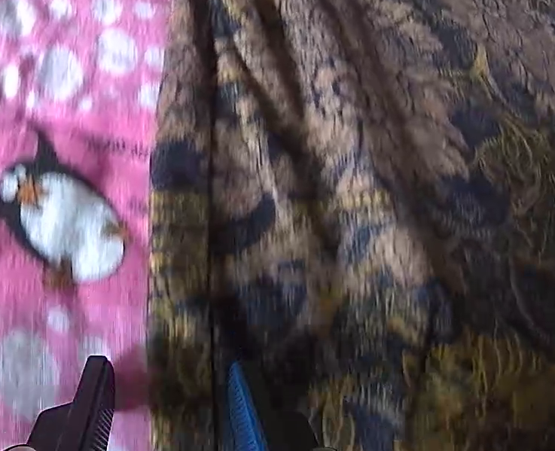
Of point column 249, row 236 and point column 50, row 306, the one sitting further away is point column 249, row 236.
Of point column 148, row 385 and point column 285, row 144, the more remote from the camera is point column 285, row 144.
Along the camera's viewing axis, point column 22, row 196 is 13.6 centimeters out.
